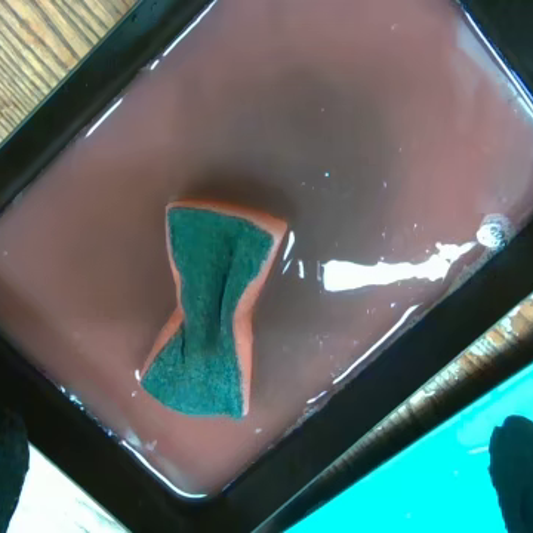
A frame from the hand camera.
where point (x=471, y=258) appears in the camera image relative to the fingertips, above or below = above
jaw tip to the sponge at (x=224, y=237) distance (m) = 0.115
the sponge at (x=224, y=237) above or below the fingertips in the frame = above
